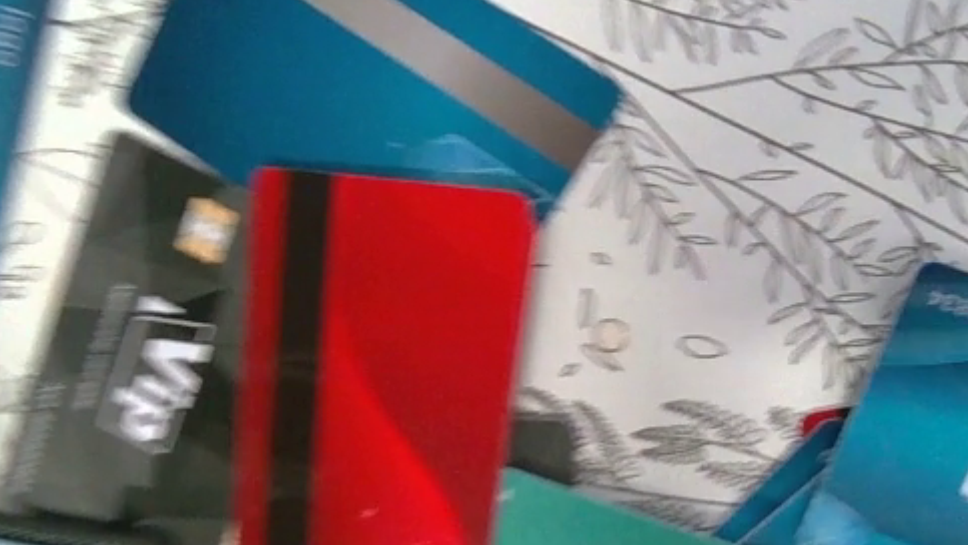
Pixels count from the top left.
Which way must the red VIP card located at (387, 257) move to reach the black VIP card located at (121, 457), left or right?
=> Left
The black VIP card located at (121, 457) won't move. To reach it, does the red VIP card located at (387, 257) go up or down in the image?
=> Down
